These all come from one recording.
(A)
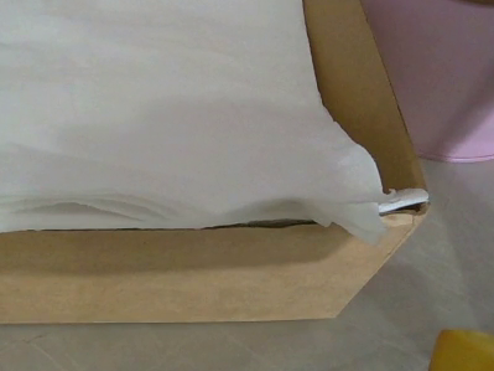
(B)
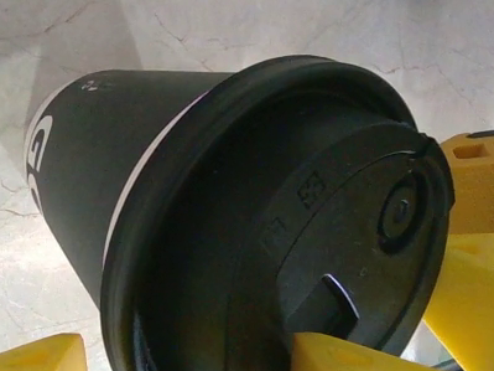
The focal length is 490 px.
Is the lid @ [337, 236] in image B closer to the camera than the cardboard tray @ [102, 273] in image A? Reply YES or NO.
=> YES
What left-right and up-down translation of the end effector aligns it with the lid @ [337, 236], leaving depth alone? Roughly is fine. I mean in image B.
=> 3 cm right and 2 cm up
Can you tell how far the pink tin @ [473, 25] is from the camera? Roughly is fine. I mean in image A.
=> 14 cm
